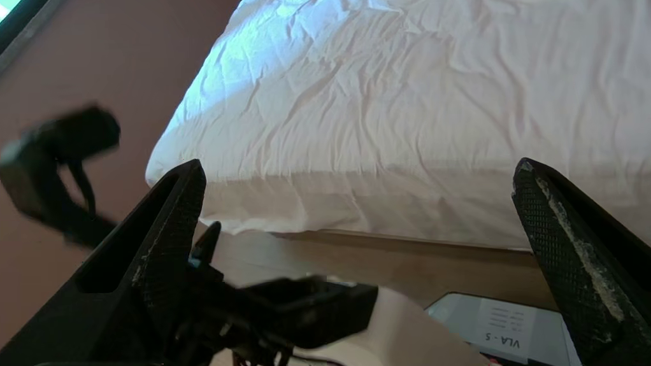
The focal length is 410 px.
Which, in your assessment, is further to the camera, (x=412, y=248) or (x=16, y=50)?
(x=16, y=50)

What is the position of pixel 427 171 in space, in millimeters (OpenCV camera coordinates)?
(162, -18, 652)

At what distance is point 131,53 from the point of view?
83.49 inches

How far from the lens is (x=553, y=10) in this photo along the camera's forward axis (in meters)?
0.61

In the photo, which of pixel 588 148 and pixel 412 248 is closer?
pixel 588 148

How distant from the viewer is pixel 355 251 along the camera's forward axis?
1.23 meters

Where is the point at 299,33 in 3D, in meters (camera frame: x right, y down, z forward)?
(-0.075, -0.422, 1.158)

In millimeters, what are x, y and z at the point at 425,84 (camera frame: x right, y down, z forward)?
(173, -170, 708)

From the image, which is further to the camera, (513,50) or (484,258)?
(484,258)

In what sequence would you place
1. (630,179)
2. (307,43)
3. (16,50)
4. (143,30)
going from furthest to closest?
(143,30) > (16,50) > (307,43) > (630,179)

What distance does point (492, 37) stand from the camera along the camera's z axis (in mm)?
666

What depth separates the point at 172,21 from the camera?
2258 millimetres

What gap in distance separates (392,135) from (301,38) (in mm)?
564

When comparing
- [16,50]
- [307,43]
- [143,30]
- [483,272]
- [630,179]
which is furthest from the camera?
[143,30]

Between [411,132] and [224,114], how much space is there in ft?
2.21

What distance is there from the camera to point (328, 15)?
3.596ft

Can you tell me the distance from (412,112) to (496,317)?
0.41 m

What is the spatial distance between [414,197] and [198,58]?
201.6cm

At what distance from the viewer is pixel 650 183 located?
457 millimetres

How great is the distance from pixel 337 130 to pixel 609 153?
457 millimetres

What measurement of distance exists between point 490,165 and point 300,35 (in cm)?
75.3

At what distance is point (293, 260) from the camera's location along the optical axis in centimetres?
140.6

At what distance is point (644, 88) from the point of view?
46.7 centimetres
